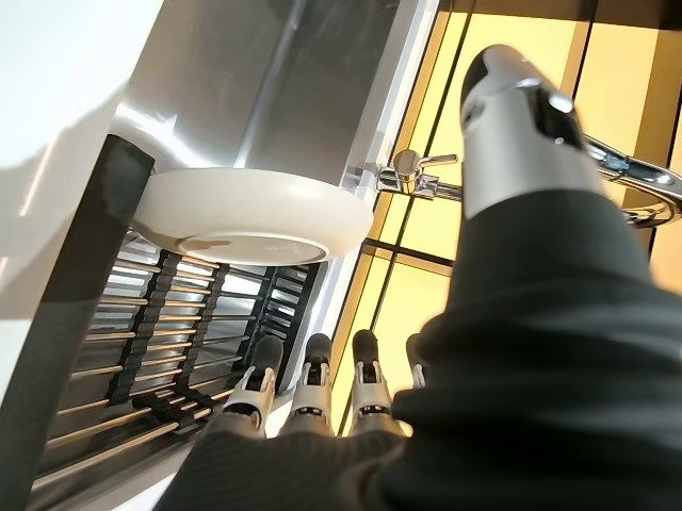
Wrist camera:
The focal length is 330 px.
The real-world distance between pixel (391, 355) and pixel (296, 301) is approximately 22 centimeters.
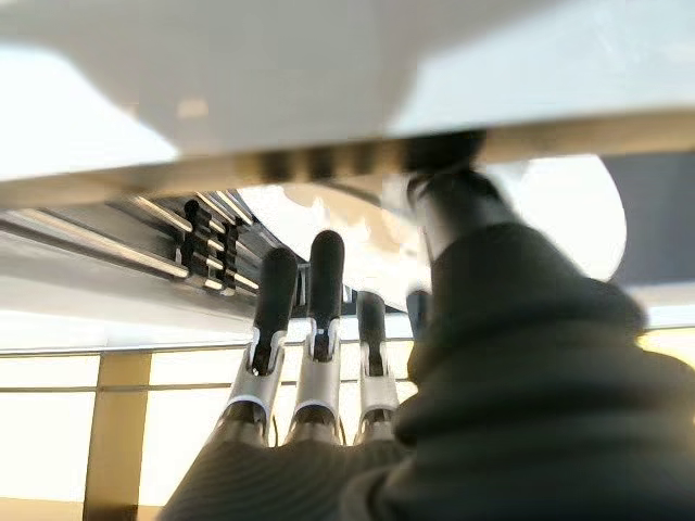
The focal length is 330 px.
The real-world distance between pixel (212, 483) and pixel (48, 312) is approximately 14 centimeters.
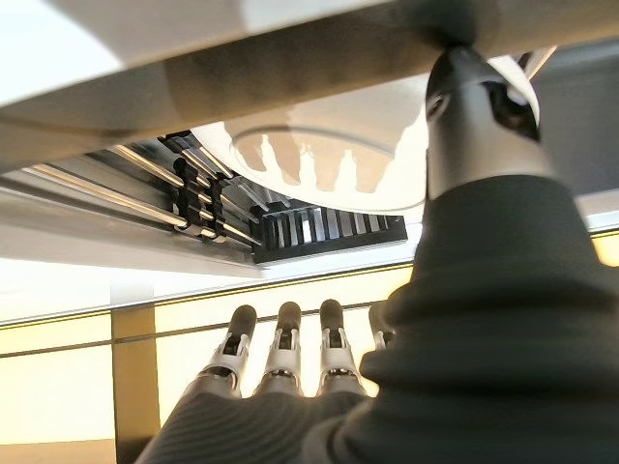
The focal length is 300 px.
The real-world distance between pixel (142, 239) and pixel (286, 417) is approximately 18 centimeters.
